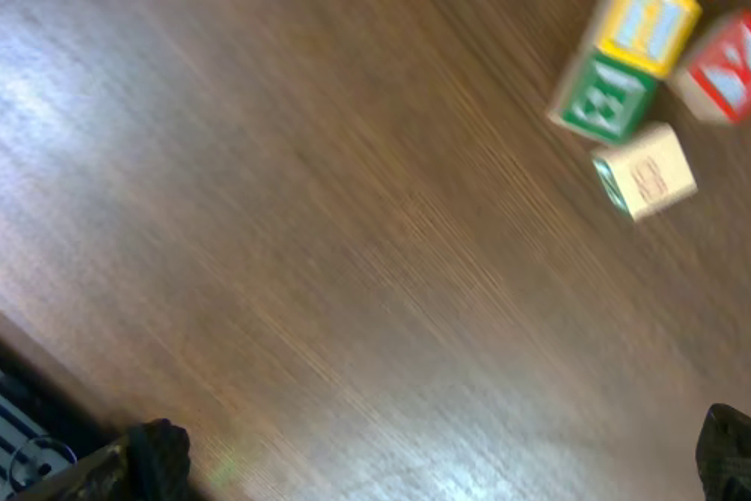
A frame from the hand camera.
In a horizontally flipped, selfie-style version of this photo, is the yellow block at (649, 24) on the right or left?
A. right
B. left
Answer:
B. left
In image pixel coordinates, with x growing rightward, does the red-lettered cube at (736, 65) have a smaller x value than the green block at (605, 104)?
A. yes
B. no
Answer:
B. no
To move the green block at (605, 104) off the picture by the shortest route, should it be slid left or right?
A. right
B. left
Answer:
A. right
